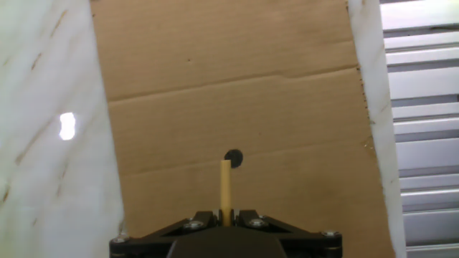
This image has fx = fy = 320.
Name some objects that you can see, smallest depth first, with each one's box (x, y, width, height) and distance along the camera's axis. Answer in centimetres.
- black round disc: [224, 149, 19, 19]; 36.5 cm
- brown cardboard sheet: [92, 0, 302, 258]; 37.0 cm

